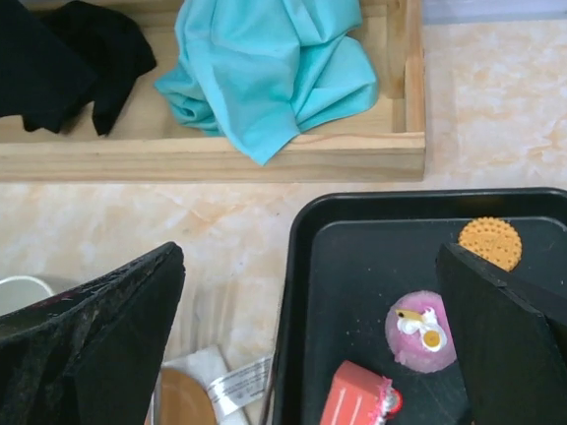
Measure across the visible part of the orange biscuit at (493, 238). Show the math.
Physical span ≈ 4.6 cm
Edges: (467, 224), (521, 254)
Span in the image = √((521 − 467)² + (254 − 224)²) = 62 px
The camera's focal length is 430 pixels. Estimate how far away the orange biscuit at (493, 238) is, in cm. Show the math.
Depth = focal length × physical span / span in the image = 430 × 4.6 / 62 = 31.9 cm
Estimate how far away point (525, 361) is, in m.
0.088
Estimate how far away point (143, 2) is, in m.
0.501
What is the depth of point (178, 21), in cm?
39.7
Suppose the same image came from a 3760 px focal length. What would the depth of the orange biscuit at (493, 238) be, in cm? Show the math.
Depth = focal length × physical span / span in the image = 3760 × 4.6 / 62 = 279.0 cm
